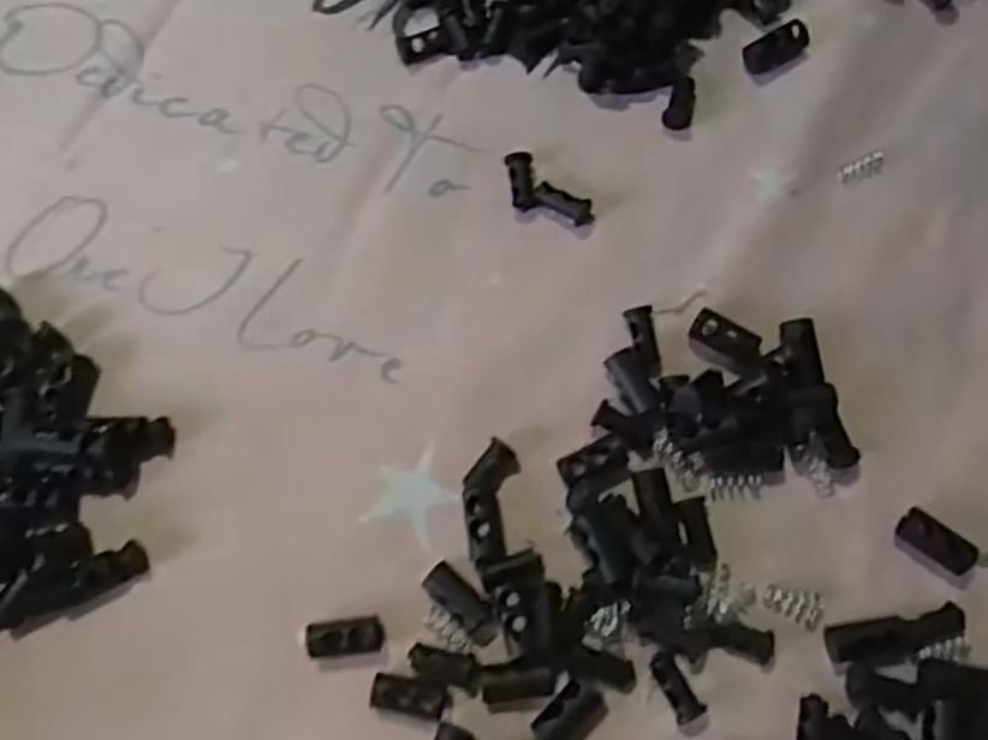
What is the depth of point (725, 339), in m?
0.228
